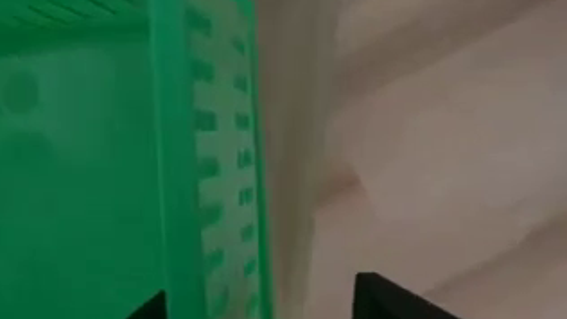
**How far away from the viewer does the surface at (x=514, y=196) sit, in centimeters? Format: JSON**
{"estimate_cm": 33.5}

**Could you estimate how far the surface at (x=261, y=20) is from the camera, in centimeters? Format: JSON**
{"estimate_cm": 32.5}

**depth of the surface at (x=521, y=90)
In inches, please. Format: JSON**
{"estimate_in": 13.1}

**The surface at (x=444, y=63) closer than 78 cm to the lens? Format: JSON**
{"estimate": true}

